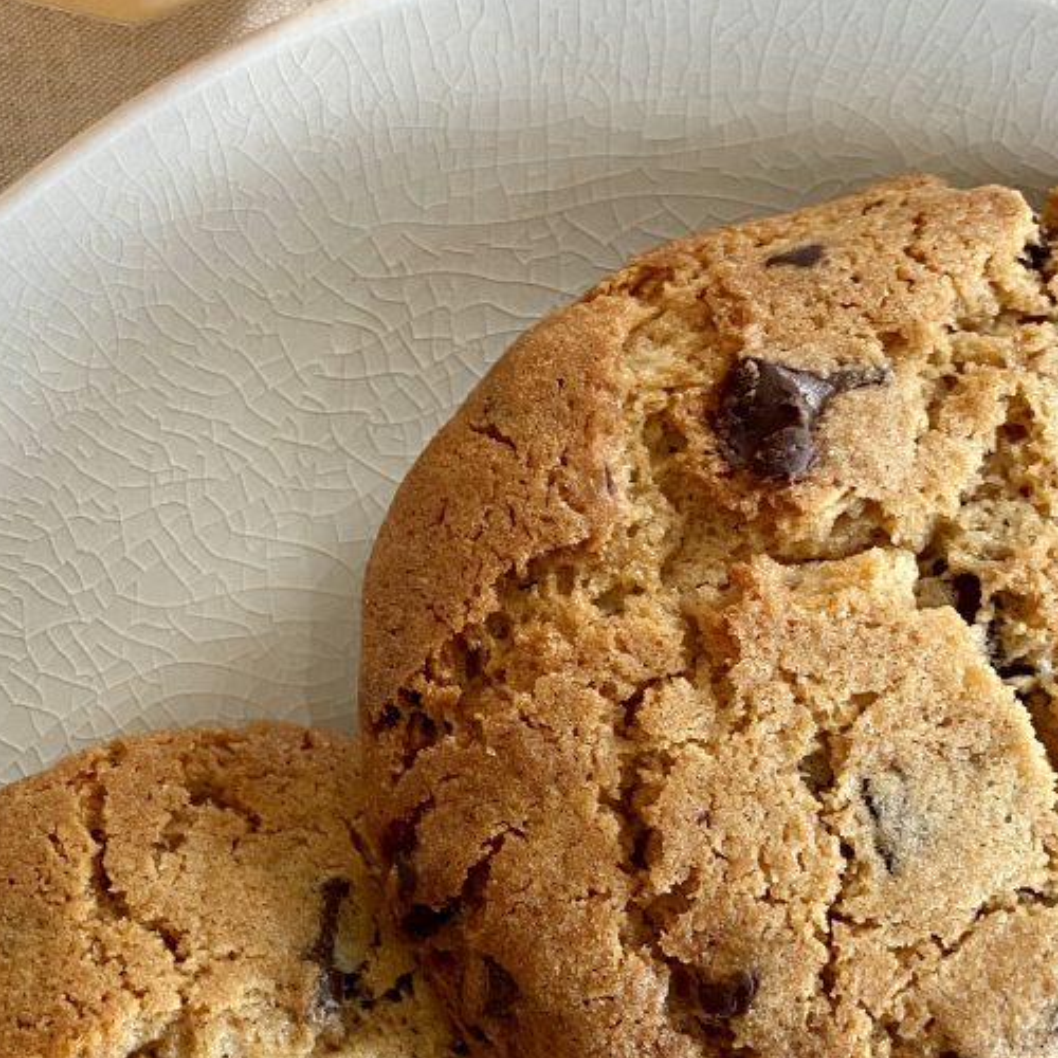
How much distance lies between the point at (523, 496) and the chocolate chip near (779, 413), point to point? Use cm. Tell me briefly.
Answer: My estimate is 2.1 centimetres.
Camera-to-chocolate chip near (779, 413) range? Use cm. Tell me briefly.
Answer: Somewhere near 26.0 centimetres.
Could you estimate how far the point at (1016, 834) is from the camera? Use cm. Tell me briefly.
Answer: Roughly 25.2 centimetres from the viewpoint.
In this picture, how far from the camera is the point at (1050, 836)? Use cm. Tell me briefly.
Answer: Roughly 25.2 centimetres.
What's the distance from my viewpoint to the point at (523, 496)? Use cm. Tell me briefly.
Answer: About 26.5 centimetres.
